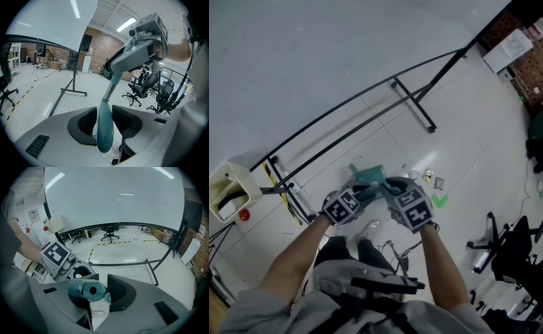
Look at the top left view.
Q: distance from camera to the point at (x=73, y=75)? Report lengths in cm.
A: The distance from the camera to the point at (x=73, y=75) is 164.4 cm.
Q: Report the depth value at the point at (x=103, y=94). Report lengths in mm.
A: Relative to the camera, the point at (x=103, y=94) sits at a depth of 1271 mm.
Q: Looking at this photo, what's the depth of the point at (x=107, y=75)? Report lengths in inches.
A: The z-distance from the camera to the point at (x=107, y=75) is 98.4 in.
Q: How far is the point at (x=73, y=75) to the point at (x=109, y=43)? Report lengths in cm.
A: The straight-line distance between the point at (x=73, y=75) and the point at (x=109, y=43) is 240.1 cm.
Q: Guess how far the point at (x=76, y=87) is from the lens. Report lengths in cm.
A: From where the picture was taken, the point at (x=76, y=87) is about 115.5 cm away.
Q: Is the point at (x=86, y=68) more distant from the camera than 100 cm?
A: Yes.
